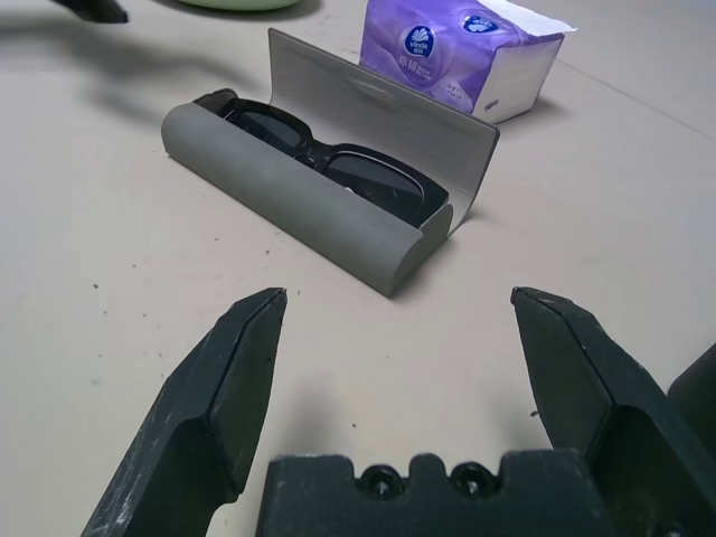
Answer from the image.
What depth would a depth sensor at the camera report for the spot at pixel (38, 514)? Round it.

0.12 m from the camera.

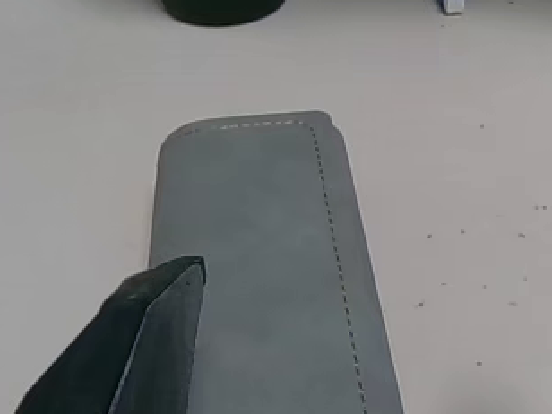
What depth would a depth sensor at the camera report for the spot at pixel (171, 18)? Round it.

0.33 m from the camera.

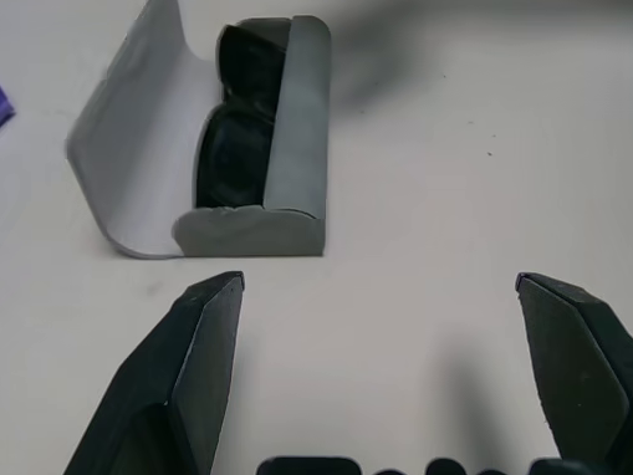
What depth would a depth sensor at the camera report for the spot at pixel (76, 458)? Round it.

0.07 m from the camera.

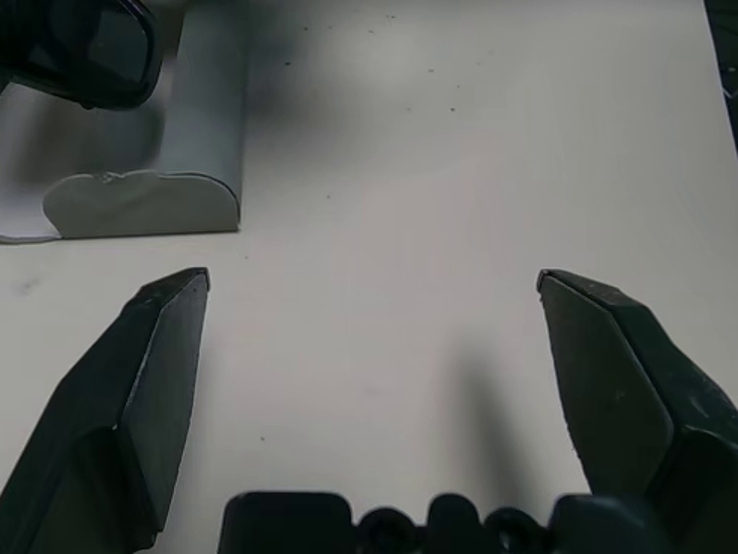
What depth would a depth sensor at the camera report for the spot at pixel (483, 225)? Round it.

0.19 m from the camera.

